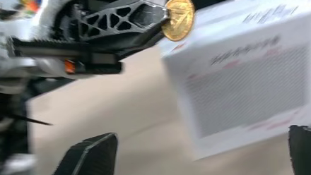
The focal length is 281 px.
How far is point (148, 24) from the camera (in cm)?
16.7
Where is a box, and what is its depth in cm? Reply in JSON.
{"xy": [247, 75], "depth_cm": 31.2}
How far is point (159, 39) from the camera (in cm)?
17.7
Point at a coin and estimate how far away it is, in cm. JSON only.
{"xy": [179, 18], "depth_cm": 16.0}
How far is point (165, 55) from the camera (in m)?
0.299
